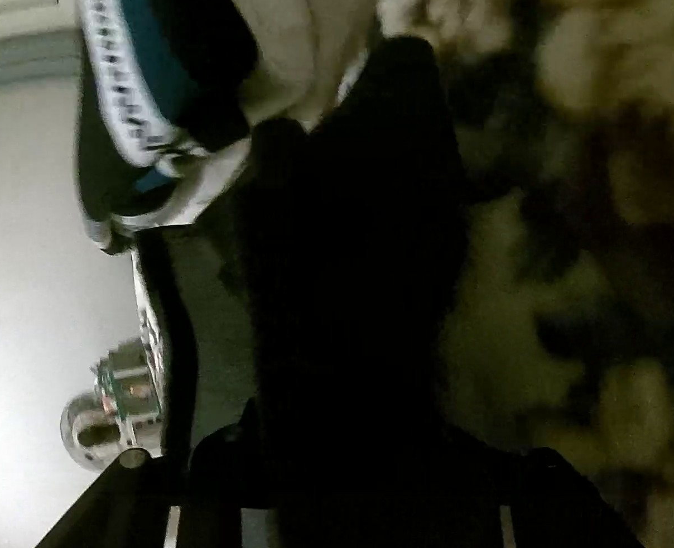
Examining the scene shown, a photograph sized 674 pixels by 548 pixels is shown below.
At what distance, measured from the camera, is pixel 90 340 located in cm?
147.5

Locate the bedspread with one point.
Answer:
[620, 180]

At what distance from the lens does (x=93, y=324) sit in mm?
1494

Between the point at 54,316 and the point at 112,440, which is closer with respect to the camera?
the point at 112,440

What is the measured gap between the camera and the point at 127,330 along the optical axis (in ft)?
5.29

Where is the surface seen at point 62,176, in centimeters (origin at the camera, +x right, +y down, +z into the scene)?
(-151.3, -54.9, 137.3)

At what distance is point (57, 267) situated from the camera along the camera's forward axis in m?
1.38

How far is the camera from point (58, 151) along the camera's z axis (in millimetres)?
1344

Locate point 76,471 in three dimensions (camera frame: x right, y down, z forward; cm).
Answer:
(-126.0, 94.5, 107.7)

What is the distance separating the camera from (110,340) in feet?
5.07

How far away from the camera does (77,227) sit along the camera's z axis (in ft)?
4.75

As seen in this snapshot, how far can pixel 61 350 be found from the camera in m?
1.36

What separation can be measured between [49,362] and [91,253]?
0.64m

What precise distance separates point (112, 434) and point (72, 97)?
6.034 feet

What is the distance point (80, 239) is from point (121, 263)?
0.923 feet

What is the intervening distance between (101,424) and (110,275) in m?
0.81
